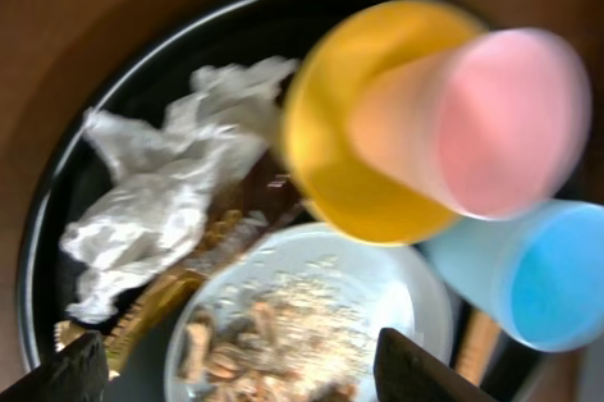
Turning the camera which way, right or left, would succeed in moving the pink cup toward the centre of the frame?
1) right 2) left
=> 1
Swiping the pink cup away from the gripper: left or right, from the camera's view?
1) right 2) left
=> 1
